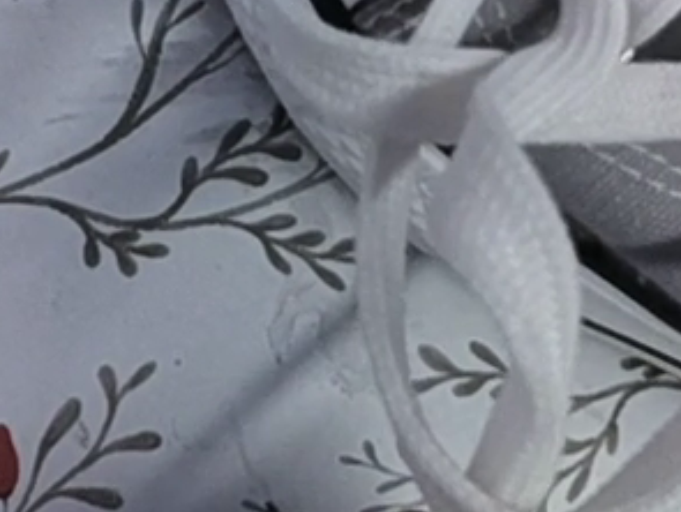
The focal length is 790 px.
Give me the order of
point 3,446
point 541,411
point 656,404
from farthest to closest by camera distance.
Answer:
point 656,404 > point 3,446 > point 541,411

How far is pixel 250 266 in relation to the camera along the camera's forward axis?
12.4 centimetres

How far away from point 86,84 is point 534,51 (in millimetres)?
76

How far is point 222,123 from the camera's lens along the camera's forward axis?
0.417 ft

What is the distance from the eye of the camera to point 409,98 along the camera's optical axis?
88 mm

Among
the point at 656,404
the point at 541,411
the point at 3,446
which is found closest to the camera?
the point at 541,411

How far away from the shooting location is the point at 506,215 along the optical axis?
0.252 feet

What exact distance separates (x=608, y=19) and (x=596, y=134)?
1.3 centimetres

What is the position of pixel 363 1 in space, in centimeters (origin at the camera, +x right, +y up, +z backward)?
(0.3, 3.3, -10.0)

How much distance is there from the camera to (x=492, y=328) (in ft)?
0.431

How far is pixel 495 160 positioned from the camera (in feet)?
0.251

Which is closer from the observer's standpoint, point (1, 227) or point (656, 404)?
point (1, 227)

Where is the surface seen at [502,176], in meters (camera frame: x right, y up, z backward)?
(0.016, 0.008, -0.076)

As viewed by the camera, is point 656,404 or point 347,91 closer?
point 347,91

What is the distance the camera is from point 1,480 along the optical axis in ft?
0.355

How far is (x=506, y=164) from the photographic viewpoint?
7.6cm

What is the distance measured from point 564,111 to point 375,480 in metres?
0.069

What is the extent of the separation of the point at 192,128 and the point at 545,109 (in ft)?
0.218

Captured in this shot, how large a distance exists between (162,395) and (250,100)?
50mm

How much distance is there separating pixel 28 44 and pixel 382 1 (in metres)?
0.062

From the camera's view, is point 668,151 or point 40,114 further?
point 40,114

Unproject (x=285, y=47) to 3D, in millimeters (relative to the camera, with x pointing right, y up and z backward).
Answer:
(-8, 28, -103)

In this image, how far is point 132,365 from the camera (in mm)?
117
